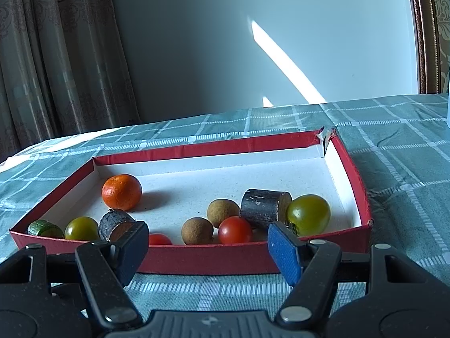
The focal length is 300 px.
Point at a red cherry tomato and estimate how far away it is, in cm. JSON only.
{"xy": [235, 230], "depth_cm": 22.1}
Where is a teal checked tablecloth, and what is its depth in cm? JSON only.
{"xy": [431, 209], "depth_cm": 20.9}
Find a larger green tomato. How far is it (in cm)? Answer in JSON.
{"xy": [308, 214], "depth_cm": 21.1}
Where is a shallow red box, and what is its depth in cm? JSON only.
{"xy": [252, 259], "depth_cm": 18.8}
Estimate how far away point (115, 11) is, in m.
1.248
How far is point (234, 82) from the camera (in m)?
1.173
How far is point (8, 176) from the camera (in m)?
0.511
